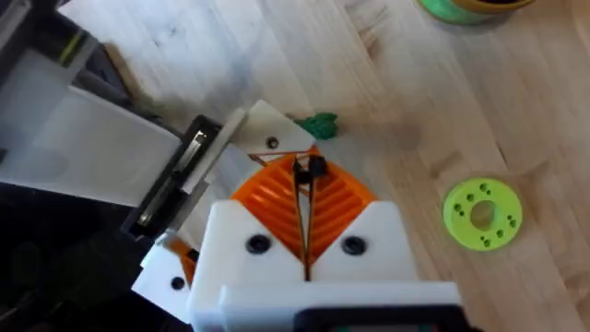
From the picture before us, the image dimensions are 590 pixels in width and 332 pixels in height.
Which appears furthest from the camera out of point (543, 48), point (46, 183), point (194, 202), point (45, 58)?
point (543, 48)

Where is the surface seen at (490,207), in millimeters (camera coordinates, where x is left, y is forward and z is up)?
(-238, 418, -57)

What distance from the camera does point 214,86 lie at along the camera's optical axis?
431mm

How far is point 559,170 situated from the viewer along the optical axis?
1.392 feet

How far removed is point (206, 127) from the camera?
242mm

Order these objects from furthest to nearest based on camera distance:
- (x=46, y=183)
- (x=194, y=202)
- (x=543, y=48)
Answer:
(x=543, y=48), (x=194, y=202), (x=46, y=183)

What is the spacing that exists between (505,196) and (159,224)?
38.6 cm

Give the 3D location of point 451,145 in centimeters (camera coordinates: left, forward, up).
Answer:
(-19.3, 42.7, 2.1)

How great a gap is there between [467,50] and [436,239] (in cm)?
24.2

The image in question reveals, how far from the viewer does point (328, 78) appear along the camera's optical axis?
428 millimetres

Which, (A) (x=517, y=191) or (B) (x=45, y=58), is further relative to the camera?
(A) (x=517, y=191)

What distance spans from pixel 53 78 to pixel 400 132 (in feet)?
1.189

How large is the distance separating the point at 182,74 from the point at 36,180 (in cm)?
28.2

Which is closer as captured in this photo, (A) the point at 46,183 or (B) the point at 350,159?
(A) the point at 46,183

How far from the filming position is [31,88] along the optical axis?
0.158m

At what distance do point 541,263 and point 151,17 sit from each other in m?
0.587

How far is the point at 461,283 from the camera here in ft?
1.418

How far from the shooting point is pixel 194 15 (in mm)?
429

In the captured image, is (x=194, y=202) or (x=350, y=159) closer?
(x=194, y=202)

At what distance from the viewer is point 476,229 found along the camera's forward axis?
1.341 feet

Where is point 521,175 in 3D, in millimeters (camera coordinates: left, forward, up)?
(-281, 426, -18)

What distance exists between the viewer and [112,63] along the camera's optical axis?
1.440 ft

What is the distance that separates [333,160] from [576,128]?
0.307m
